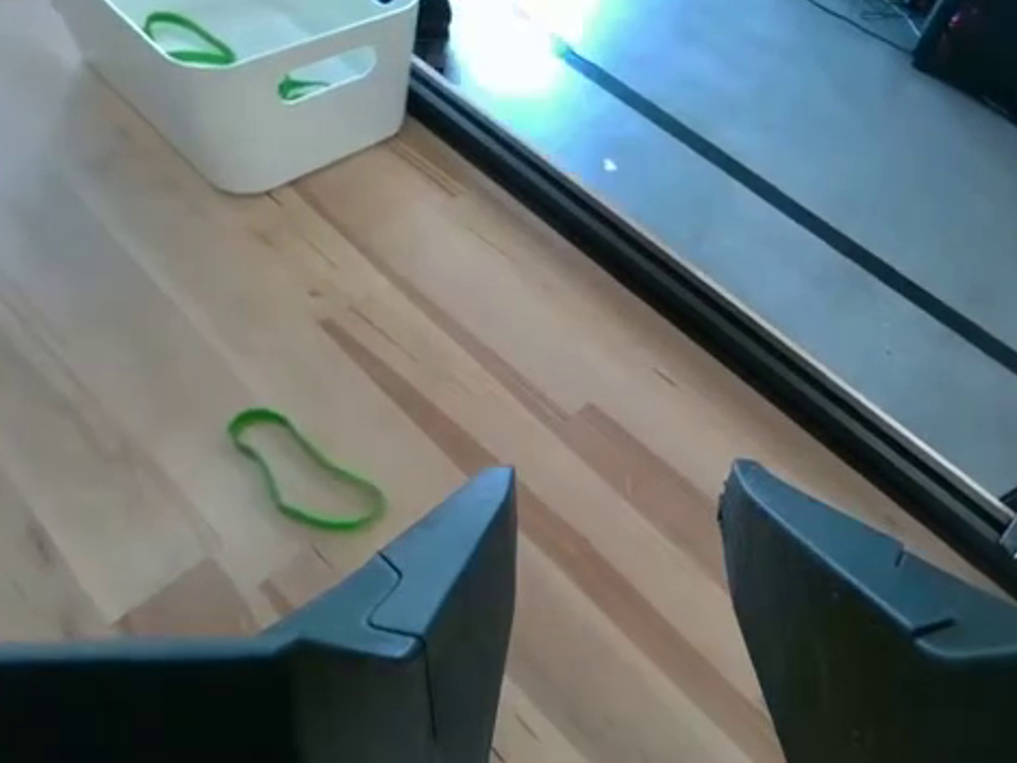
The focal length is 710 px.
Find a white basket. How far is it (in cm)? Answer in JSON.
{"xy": [231, 146], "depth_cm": 34.8}
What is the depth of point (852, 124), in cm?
211.0
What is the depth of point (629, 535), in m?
0.300
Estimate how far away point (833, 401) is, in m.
0.343
